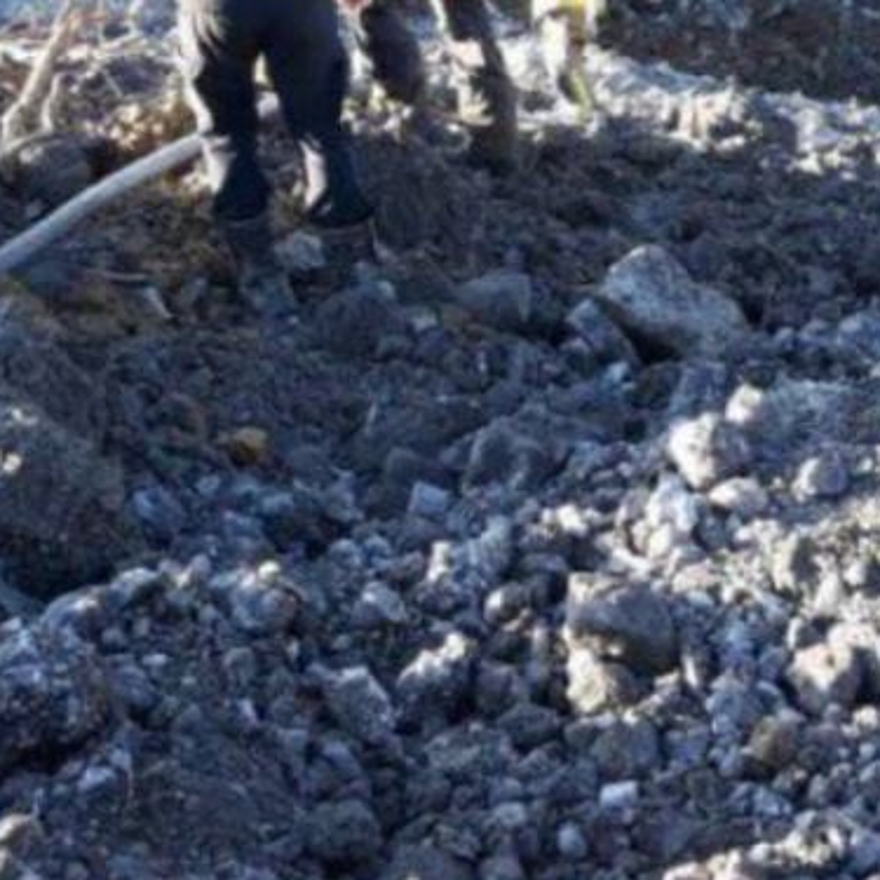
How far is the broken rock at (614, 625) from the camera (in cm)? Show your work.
Edges: (563, 625), (678, 625)
Real size ≈ 22.9 cm
Size in pixels = 678 - 563 = 115 px
Focal length ≈ 2400 px
Distance = focal length × real size / size in pixels = 2400 × 22.9 / 115 = 477.9 cm
